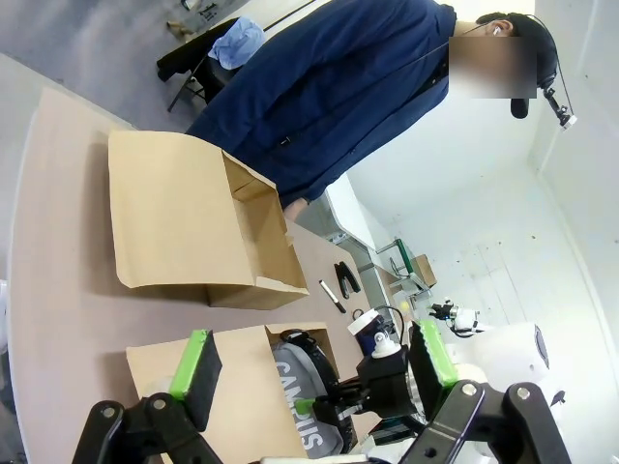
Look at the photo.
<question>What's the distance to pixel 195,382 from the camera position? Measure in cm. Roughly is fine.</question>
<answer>11 cm</answer>
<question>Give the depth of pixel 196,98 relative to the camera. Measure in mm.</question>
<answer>2337 mm</answer>
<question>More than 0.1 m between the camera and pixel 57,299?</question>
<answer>yes</answer>
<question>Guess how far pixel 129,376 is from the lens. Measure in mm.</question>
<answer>329 mm</answer>
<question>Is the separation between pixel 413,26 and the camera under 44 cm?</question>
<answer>no</answer>
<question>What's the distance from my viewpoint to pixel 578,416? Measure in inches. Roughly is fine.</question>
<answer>89 in</answer>
